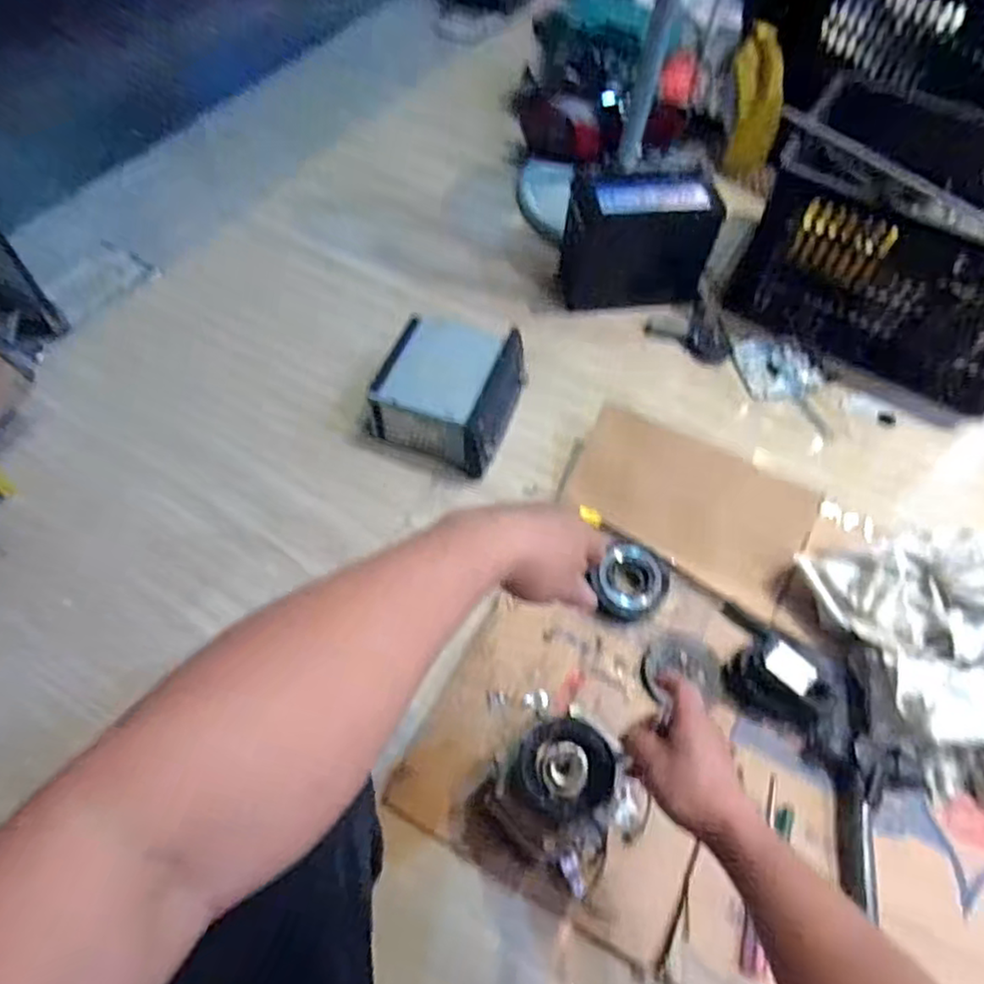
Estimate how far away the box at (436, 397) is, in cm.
100.9
